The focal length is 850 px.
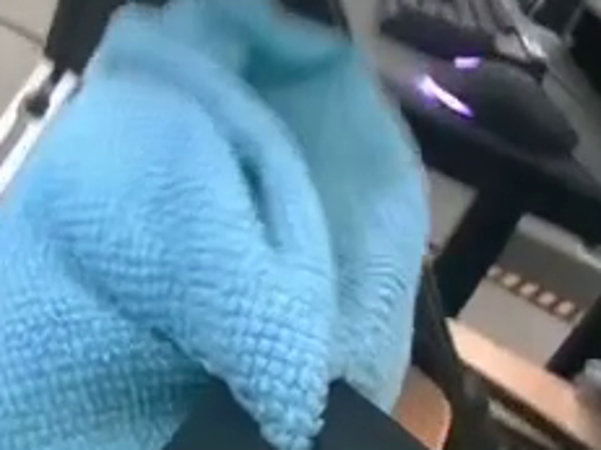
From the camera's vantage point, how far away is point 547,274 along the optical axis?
90.89 inches

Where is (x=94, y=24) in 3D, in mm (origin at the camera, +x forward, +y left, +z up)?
(323, 80, 78)

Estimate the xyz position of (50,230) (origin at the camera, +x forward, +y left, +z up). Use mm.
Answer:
(110, 34, -1)

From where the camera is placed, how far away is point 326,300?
0.341 feet

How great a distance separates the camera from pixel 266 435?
8.3 cm

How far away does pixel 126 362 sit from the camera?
10.0 centimetres

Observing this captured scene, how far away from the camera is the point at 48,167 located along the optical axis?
4.61 inches

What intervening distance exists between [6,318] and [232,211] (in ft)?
0.10

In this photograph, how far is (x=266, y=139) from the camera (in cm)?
12.5

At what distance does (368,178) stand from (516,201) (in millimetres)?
564

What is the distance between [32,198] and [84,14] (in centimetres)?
22.7

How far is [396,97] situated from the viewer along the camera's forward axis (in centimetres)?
65.9

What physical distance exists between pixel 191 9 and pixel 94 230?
66 millimetres

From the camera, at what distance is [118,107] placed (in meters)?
0.13

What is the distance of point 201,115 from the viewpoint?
0.412ft

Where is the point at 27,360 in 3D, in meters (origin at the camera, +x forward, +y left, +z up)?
(0.100, 0.034, -0.017)

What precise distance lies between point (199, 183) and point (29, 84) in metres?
0.25

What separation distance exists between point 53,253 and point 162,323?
20 mm
